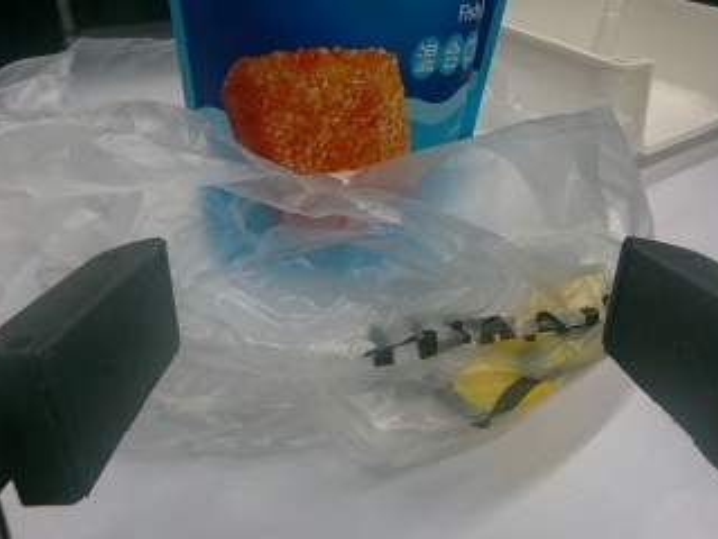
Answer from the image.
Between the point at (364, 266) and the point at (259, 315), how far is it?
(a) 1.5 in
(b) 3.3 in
(a) 1.5 in
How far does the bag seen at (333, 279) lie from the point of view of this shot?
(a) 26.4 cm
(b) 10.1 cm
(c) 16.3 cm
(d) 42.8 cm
(c) 16.3 cm
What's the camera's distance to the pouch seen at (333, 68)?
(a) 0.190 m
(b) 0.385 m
(a) 0.190 m
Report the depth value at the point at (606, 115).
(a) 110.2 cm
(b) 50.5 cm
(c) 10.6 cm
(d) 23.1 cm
(d) 23.1 cm
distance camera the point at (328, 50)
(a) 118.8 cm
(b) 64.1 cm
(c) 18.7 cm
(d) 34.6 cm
(c) 18.7 cm
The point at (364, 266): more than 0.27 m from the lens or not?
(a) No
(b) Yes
(a) No
